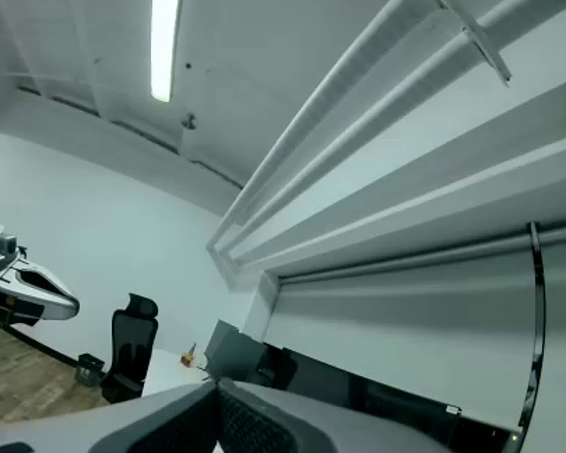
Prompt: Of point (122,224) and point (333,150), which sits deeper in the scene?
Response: point (122,224)

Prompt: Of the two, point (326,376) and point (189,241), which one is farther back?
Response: point (189,241)

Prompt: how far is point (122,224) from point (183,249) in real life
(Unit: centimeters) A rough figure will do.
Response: 80 centimeters

